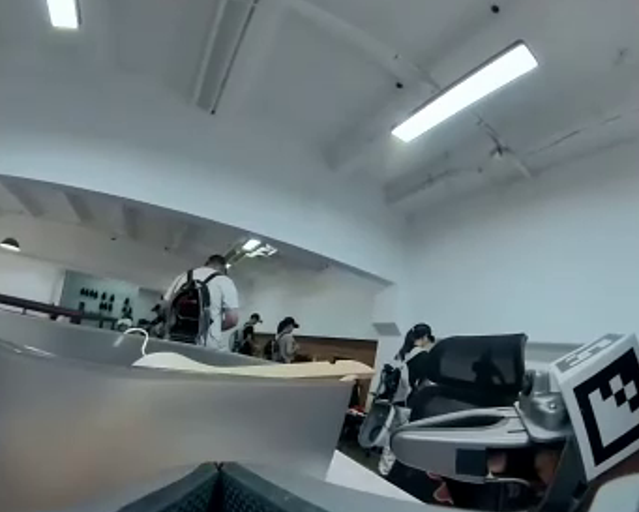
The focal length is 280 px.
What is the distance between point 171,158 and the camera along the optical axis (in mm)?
3040

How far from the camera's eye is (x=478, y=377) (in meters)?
0.872

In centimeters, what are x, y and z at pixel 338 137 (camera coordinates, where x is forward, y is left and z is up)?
(398.7, -29.6, 157.2)

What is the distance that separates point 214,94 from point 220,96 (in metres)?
0.069

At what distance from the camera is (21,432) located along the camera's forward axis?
51 millimetres

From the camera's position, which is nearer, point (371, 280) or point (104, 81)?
point (104, 81)

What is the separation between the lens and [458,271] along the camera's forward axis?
12.647 ft

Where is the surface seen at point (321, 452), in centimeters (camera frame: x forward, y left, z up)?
(25.3, -1.4, -19.7)

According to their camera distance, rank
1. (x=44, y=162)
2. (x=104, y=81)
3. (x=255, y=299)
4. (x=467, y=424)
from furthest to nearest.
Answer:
(x=255, y=299)
(x=104, y=81)
(x=44, y=162)
(x=467, y=424)

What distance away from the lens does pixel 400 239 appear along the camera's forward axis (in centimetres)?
466.7

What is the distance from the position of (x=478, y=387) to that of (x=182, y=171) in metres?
3.334

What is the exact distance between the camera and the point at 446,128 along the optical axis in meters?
3.351

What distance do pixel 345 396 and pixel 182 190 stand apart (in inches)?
129.26

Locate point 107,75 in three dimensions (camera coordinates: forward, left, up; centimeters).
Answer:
(275.4, 231.9, 243.4)

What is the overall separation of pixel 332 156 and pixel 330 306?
2695mm

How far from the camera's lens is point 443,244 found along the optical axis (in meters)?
4.169

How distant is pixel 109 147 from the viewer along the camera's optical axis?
8.762 feet

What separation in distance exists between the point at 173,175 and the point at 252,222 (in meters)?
1.072

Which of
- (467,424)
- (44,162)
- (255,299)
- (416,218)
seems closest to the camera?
(467,424)

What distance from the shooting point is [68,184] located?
7.697ft

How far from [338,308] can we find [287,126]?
10.401 ft

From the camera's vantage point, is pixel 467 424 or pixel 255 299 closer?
pixel 467 424
